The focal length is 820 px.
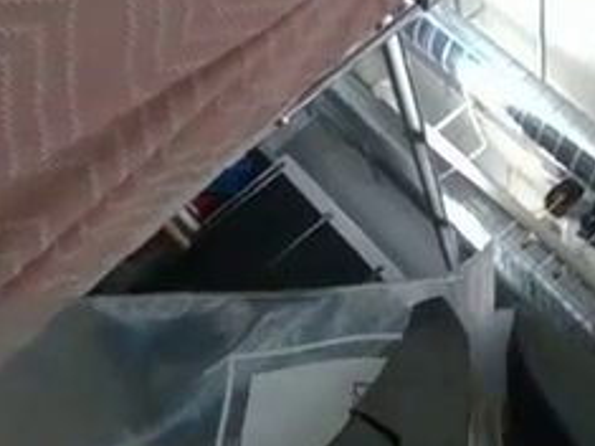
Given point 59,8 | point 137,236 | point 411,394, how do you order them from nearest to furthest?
point 411,394 → point 59,8 → point 137,236

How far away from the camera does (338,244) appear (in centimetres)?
534.4

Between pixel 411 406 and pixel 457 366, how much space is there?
0.01 m

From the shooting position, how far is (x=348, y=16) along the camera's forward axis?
1.38m

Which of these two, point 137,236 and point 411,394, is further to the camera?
point 137,236

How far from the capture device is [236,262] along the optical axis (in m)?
5.28

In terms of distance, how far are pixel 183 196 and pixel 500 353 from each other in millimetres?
1301

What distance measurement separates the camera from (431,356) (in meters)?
0.09

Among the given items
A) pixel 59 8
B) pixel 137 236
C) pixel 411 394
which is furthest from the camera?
pixel 137 236

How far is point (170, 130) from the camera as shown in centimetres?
125.5

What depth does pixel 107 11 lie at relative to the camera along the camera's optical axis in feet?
3.50

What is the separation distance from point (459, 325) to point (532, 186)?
5028 mm

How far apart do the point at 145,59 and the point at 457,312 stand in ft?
3.59

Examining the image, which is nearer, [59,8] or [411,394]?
[411,394]

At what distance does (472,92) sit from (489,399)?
466.5 centimetres

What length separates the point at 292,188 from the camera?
5.63 meters

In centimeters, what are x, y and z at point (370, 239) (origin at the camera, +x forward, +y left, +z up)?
(548.2, -50.7, -11.0)

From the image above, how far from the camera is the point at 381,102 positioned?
5.54 m

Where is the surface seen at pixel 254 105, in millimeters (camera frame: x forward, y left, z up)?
(1350, 65, 191)

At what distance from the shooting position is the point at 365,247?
5.32 metres

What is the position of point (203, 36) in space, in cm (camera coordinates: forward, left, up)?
(118.8, 12.8, 26.5)

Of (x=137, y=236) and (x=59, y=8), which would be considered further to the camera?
(x=137, y=236)

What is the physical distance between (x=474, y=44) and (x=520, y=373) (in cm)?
460.6
